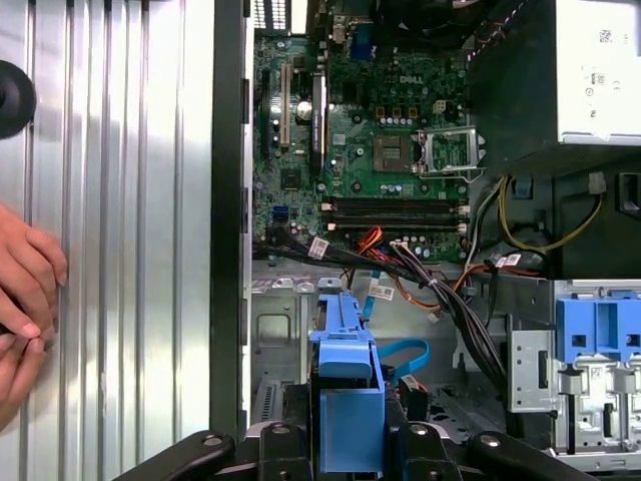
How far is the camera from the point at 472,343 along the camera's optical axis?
0.331 m

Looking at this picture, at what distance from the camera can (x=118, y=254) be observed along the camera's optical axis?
428 mm

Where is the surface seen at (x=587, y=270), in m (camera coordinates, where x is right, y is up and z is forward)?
(0.272, -0.026, 0.398)

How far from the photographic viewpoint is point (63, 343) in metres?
0.425

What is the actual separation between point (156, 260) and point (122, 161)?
0.114 m

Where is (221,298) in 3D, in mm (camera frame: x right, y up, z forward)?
(-64, -36, 264)

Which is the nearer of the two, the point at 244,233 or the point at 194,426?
the point at 244,233

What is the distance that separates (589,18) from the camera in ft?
1.025

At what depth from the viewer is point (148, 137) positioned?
43.4 centimetres

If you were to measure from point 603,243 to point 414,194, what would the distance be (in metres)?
0.186

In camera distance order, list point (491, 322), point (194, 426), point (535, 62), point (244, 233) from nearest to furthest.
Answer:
1. point (244, 233)
2. point (535, 62)
3. point (491, 322)
4. point (194, 426)

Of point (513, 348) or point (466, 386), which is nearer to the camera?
point (513, 348)

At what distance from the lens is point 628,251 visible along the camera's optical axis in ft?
1.143

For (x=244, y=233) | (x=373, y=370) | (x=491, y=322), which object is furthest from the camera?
(x=491, y=322)

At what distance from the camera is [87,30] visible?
434 millimetres

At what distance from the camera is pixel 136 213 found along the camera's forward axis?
430 mm

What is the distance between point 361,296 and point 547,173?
0.236m

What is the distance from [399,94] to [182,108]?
9.41 inches

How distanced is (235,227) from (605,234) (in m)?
0.347

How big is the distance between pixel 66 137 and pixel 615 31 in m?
0.526

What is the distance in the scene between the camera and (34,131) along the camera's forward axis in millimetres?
426

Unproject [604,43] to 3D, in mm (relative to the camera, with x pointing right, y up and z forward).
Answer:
(227, 160, 313)

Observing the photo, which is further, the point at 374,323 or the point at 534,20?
the point at 374,323
